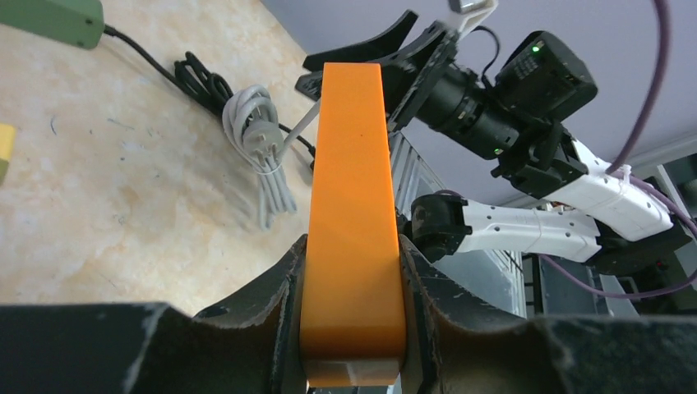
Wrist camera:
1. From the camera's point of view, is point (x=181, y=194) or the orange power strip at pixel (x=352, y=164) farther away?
Point (x=181, y=194)
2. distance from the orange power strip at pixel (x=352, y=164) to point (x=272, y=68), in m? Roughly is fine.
0.49 m
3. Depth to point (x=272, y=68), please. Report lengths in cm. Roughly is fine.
57 cm
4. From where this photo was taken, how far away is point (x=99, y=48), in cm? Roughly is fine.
37 cm
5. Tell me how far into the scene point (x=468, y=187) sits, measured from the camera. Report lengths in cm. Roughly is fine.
85 cm
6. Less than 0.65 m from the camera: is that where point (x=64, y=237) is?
Yes
